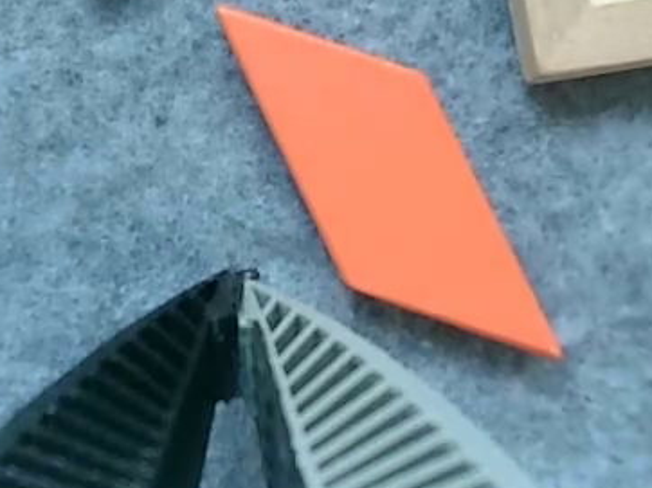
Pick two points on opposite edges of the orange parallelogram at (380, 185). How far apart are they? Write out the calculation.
Actual size ≈ 2.5 cm
Edge pixels: (313, 219), (460, 145)
Size in the image = √((460 − 313)² + (219 − 145)²) = 165 px
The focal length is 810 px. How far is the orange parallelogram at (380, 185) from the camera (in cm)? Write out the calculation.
Depth = focal length × actual size ÷ size in the image = 810 × 2.5 ÷ 165 = 12.3 cm
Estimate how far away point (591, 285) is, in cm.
13.0
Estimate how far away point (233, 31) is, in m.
0.124
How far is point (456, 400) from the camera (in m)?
0.130
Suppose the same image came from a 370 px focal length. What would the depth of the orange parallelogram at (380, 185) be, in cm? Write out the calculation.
Depth = focal length × actual size ÷ size in the image = 370 × 2.5 ÷ 165 = 5.6 cm
